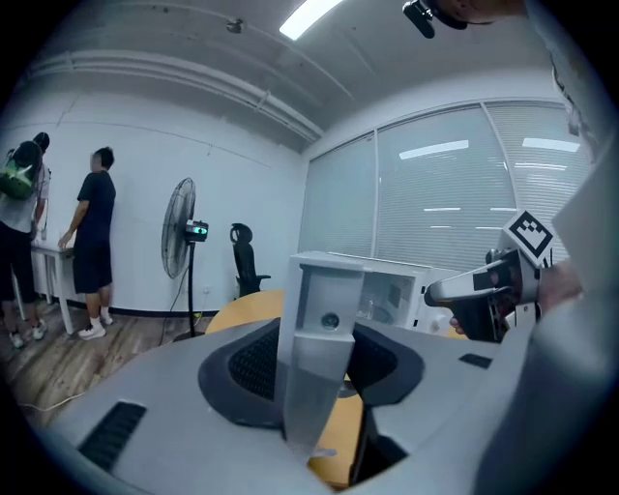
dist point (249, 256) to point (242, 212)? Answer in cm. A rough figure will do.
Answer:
84 cm
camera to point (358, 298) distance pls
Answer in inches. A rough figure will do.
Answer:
3 in
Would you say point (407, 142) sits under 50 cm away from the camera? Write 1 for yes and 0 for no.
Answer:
0
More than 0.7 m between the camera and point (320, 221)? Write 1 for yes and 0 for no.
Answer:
1
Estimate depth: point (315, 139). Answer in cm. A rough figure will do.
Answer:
195 cm
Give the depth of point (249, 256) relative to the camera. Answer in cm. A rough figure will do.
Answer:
110 cm
